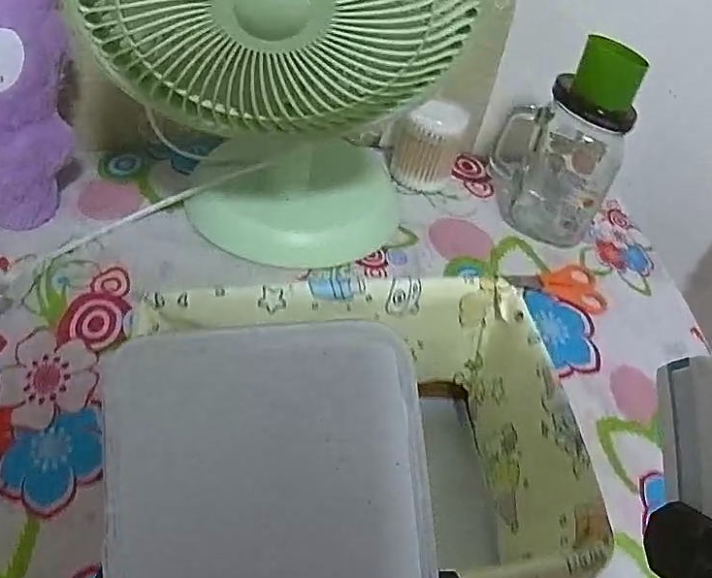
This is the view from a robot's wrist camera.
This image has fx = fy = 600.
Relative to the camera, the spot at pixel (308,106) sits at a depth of 31.0 centimetres.
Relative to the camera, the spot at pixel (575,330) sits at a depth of 45.0 centimetres.
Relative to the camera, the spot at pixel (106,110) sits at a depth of 49.1 centimetres.
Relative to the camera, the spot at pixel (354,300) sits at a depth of 29.4 centimetres.
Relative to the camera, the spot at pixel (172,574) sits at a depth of 8.5 centimetres.
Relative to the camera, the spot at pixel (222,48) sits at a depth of 27.6 centimetres.
